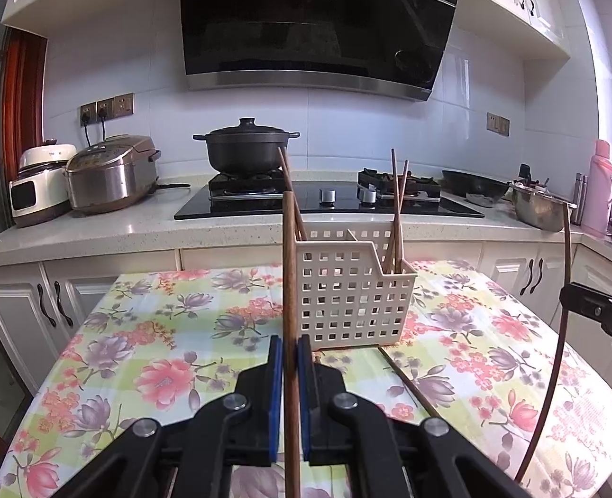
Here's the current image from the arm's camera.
Looking at this photo, would you say pixel <460, 494> is nearer to the camera than pixel <131, 75>? Reply YES or NO.
Answer: YES
What's the depth of pixel <386, 233> in this frame? Round it.
Answer: Roughly 39 centimetres
Tell me how far it is between pixel <386, 233> and pixel <52, 300>. Round it.
Answer: Roughly 78 centimetres
closer to camera: pixel <186, 162> or pixel <312, 212>?
Answer: Pixel <312, 212>
Along the viewing direction, how far away is pixel <83, 274>? Round it.
Answer: Roughly 53 centimetres
For the log: distance between pixel <186, 162> and pixel <312, 212>? Round it.
Answer: Roughly 66 centimetres
For this image, determine the depth of pixel <52, 300>. Round it.
Answer: Roughly 53 centimetres
